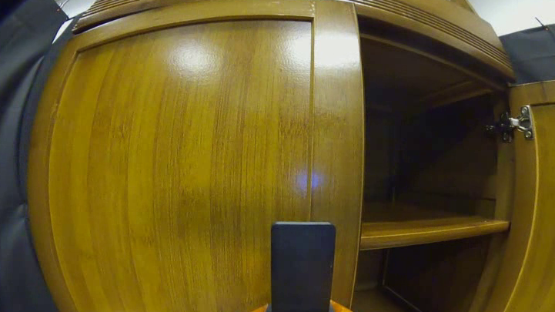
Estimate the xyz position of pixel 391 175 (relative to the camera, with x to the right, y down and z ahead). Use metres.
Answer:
(0.273, 0.045, 0.546)

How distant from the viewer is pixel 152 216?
0.488 feet

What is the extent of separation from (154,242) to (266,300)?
0.092m

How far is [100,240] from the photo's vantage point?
14.1 centimetres

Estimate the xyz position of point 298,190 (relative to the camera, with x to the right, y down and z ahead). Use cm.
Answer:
(1.3, 2.5, 15.7)

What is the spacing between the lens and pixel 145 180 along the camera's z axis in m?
0.152

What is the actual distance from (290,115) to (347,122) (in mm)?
39

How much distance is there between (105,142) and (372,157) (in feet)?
1.731

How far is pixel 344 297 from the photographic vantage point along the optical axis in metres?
0.139

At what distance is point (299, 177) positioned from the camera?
6.22 inches

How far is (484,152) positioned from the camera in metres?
0.280

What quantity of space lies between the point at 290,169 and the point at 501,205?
0.318 metres

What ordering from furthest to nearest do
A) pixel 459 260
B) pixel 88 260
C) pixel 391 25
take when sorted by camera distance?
pixel 459 260 → pixel 391 25 → pixel 88 260

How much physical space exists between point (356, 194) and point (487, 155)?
28.7 cm

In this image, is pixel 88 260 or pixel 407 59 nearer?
pixel 88 260

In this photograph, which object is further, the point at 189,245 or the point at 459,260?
the point at 459,260

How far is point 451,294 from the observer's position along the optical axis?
0.951 ft

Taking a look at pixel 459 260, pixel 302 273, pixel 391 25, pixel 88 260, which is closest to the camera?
pixel 302 273

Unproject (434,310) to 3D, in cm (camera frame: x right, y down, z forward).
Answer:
(31.1, 33.3, 31.8)

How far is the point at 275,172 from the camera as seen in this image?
0.157 meters

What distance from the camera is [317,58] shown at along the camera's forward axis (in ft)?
0.544

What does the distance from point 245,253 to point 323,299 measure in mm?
65

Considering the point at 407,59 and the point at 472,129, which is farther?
the point at 472,129
